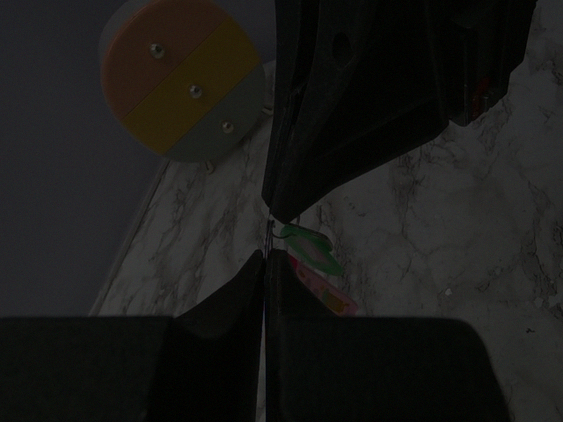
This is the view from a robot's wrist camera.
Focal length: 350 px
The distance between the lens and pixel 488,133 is 37.8 centimetres.
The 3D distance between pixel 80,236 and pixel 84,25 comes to 40.0 centimetres.
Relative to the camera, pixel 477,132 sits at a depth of 38.6 centimetres.
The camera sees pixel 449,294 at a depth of 31.6 centimetres.
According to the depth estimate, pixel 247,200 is 53.5 centimetres from the camera.
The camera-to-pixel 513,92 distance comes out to 38.7 centimetres.
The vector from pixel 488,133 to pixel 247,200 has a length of 33.1 centimetres.
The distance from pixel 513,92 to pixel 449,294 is 24.8 centimetres.
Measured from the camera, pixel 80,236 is 61.8 centimetres away.
